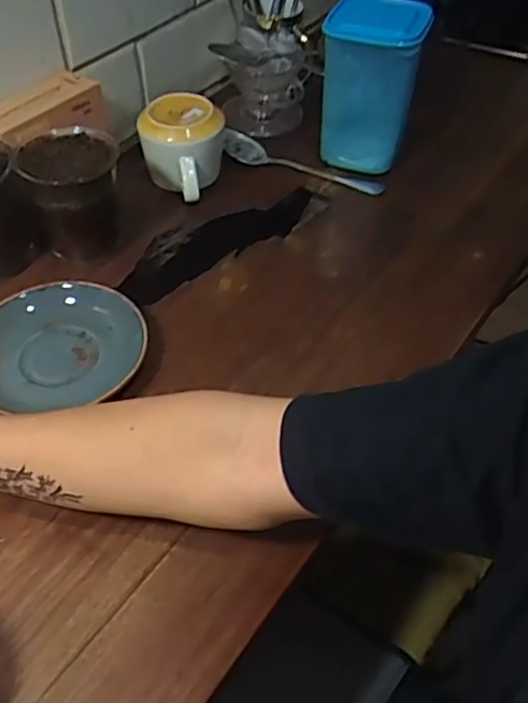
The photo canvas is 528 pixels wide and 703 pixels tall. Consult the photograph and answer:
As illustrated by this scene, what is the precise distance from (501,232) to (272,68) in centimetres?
29.7

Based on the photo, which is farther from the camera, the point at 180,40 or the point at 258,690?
the point at 180,40

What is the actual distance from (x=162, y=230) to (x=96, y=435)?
301 millimetres

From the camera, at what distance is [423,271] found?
59.4 centimetres

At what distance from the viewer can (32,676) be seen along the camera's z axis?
1.225ft

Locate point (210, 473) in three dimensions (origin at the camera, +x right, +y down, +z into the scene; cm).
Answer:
(-3.0, 6.8, 36.4)

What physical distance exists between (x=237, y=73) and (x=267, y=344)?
348 mm

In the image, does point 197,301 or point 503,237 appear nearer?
point 197,301

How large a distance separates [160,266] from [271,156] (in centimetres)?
18.2

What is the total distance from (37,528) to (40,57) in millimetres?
418

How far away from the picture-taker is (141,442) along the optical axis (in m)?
0.376

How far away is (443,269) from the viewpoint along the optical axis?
0.601 meters

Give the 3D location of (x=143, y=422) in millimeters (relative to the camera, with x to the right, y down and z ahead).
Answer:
(-70, 42, 380)

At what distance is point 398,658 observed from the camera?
0.633 meters

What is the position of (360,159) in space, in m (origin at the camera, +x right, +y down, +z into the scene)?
(0.101, -0.201, 0.694)

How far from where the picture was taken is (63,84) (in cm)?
61.1

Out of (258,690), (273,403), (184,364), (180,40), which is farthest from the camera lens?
(180,40)

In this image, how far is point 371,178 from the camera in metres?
0.699

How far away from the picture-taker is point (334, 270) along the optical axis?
60.0cm

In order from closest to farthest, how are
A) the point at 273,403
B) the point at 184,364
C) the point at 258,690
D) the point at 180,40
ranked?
the point at 273,403
the point at 184,364
the point at 258,690
the point at 180,40

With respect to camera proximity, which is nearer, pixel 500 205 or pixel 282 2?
pixel 500 205

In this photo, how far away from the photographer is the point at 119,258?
0.603m

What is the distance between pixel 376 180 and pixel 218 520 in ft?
1.453
